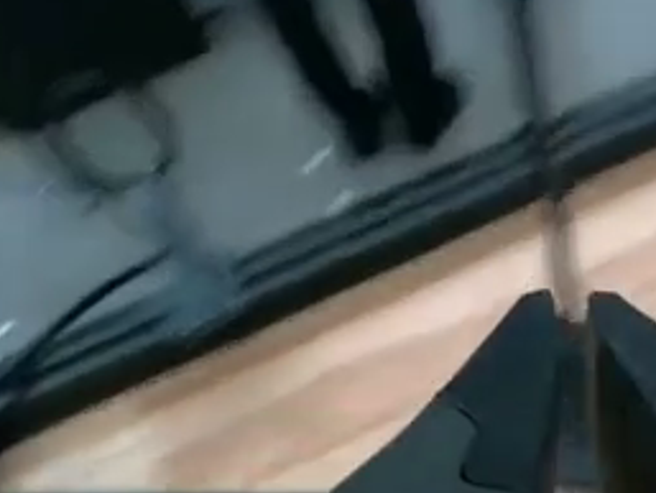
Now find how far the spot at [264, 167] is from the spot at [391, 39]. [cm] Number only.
47
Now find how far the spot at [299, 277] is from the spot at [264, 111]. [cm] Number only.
180
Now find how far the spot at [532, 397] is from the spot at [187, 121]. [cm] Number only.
216
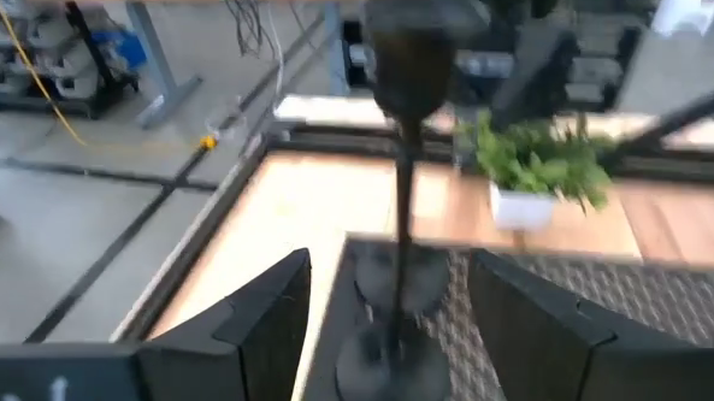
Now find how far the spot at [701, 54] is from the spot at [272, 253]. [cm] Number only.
356
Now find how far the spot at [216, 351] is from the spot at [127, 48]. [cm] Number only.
345
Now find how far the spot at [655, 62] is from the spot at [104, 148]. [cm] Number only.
371
